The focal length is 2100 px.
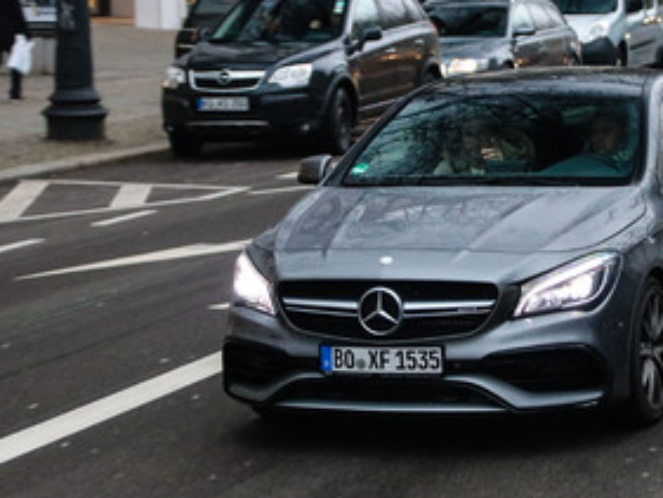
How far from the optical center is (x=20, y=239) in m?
15.8

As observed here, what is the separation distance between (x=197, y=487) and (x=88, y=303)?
15.0 feet

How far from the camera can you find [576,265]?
819cm

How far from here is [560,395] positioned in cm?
808

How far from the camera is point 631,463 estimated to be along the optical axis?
7949 millimetres

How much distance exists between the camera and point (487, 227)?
8447 millimetres

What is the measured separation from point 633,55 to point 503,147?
21.8m

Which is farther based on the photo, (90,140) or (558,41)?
(558,41)

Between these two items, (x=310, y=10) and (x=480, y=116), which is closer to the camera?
(x=480, y=116)

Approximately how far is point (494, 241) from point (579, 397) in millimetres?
709

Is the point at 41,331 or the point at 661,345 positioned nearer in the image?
the point at 661,345

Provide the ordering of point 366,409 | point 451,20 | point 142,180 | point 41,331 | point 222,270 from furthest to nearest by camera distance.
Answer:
1. point 451,20
2. point 142,180
3. point 222,270
4. point 41,331
5. point 366,409

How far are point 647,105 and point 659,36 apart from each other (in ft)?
75.0

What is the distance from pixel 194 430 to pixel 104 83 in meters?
22.2

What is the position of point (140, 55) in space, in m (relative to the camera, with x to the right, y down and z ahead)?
(-3.29, -3.34, 36.59)

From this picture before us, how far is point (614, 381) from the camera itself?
817 centimetres

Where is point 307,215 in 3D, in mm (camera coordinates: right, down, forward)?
(-99, -140, 8935)

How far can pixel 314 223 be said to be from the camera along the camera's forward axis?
8.80 meters

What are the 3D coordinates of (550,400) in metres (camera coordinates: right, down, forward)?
(0.84, 0.58, 8.04)

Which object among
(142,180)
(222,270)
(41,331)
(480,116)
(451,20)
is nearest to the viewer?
(480,116)

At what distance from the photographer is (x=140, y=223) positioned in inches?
650

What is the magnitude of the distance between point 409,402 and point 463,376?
25 centimetres

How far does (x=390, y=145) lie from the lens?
9.59m
